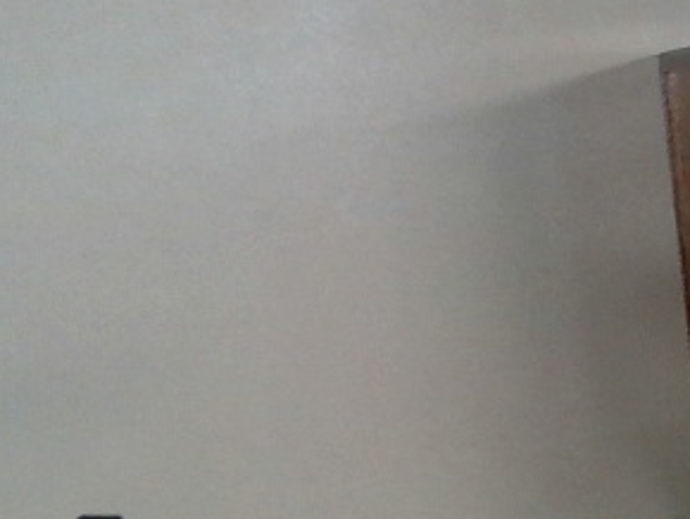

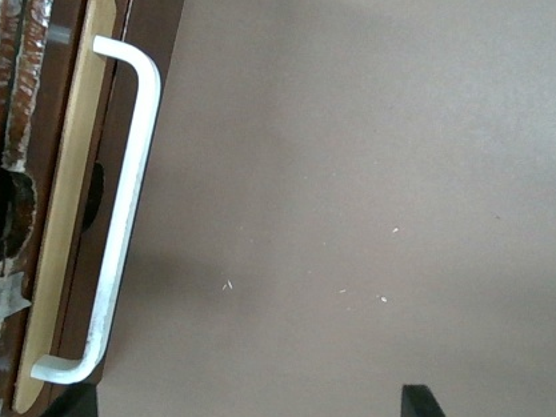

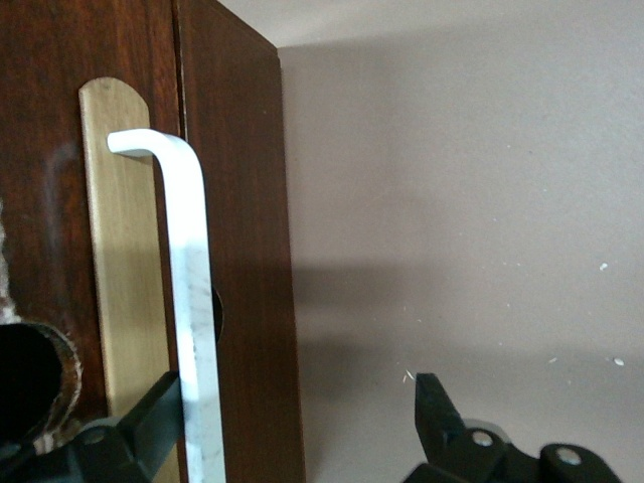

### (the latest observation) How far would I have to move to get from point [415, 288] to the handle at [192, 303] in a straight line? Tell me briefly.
Around 16.3 centimetres.

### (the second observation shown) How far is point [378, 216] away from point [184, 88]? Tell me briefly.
About 17.2 centimetres, straight-line.

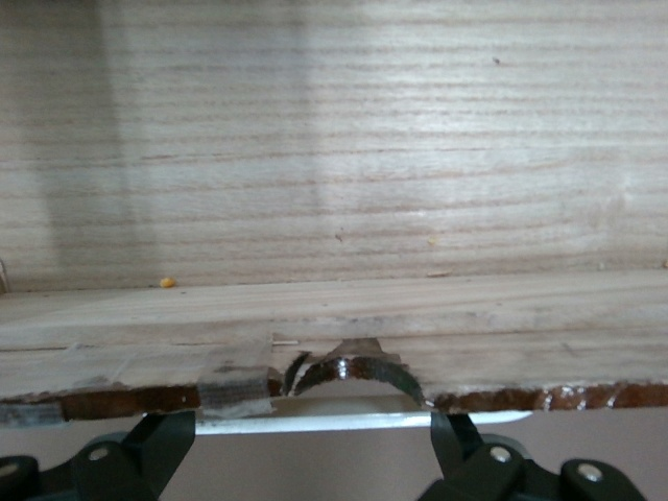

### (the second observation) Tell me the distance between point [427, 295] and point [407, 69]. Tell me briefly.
Approximately 17.0 centimetres.

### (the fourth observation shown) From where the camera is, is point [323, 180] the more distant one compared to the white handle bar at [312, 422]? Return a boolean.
True

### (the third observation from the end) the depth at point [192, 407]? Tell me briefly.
Somewhere near 41.6 centimetres.

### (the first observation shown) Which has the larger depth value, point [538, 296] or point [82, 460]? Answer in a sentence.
It would be point [82, 460].

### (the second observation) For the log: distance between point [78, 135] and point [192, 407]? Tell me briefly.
Somewhere around 26.7 centimetres.

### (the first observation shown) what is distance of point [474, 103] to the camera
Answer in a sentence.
Point [474, 103] sits about 59.2 centimetres away.

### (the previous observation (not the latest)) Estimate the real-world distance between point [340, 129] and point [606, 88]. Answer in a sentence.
It comes to 15.4 centimetres.

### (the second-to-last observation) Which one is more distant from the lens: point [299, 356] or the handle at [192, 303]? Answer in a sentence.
I'd go with point [299, 356].

